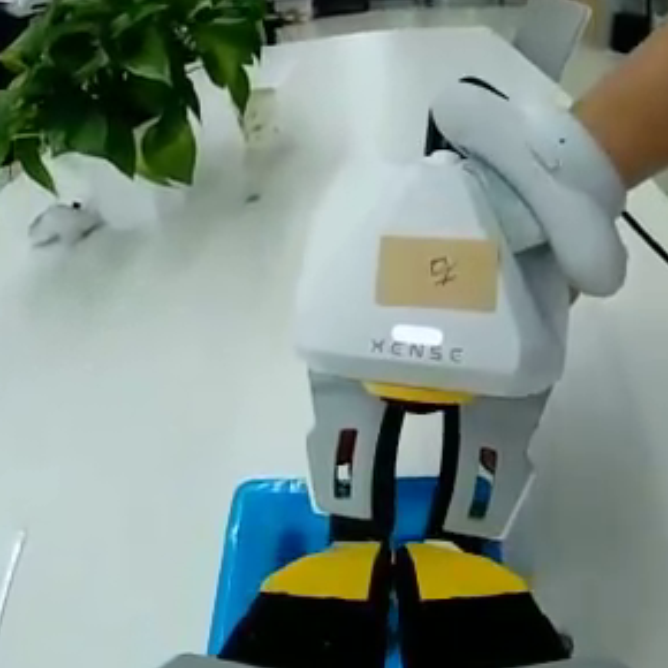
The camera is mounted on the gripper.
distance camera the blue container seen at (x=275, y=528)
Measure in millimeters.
Around 230 mm
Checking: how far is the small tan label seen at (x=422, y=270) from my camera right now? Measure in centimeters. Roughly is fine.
Around 10 cm
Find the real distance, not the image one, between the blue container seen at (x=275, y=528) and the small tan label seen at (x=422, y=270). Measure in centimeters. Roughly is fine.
Around 19 cm
